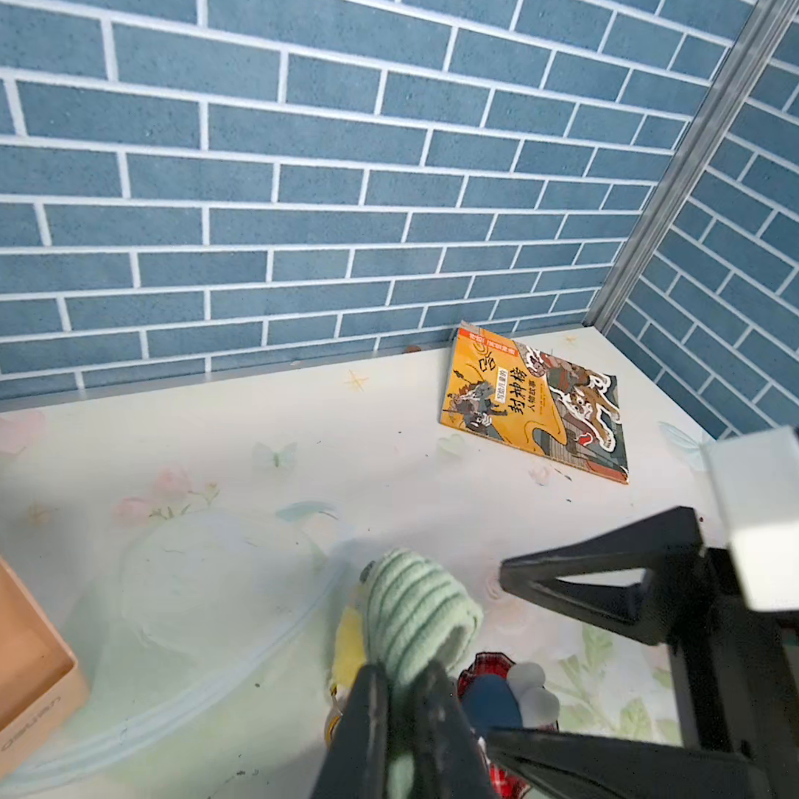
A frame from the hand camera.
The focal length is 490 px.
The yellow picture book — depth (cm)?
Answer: approx. 61.9 centimeters
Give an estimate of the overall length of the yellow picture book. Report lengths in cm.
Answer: approx. 22.8 centimeters
